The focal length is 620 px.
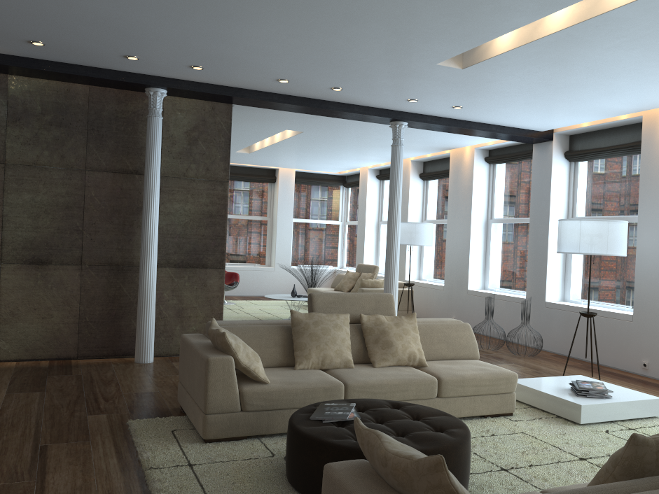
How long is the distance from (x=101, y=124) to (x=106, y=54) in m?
1.10

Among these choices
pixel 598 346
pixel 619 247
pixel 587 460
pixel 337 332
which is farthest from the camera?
pixel 598 346

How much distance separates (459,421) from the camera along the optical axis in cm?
365

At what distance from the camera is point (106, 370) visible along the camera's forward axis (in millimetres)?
6153

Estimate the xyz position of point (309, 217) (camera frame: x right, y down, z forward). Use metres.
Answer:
(-0.48, -0.73, 15.24)

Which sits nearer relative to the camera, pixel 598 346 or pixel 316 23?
pixel 316 23

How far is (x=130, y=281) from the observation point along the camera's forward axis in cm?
679

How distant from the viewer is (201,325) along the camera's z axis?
7.10 m

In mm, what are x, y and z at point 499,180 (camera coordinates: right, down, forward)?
(2777, -1092, 10099)

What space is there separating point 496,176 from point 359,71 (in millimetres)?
5002

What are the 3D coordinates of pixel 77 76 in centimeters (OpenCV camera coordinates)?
(-250, -169, 618)

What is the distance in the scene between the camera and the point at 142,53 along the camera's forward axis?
5625 mm

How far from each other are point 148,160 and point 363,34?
2.88m

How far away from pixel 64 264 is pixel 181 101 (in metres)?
2.17

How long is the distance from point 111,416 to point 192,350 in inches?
33.4

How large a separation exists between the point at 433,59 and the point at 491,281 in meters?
5.53

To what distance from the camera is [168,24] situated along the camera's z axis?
481 cm

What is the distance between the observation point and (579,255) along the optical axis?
27.6 ft

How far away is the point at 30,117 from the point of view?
20.9 feet

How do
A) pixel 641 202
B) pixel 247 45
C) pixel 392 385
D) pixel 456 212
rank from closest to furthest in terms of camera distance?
pixel 392 385
pixel 247 45
pixel 641 202
pixel 456 212

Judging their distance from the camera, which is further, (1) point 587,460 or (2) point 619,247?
(2) point 619,247

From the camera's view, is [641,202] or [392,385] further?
[641,202]

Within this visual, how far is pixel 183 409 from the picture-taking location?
4.85m
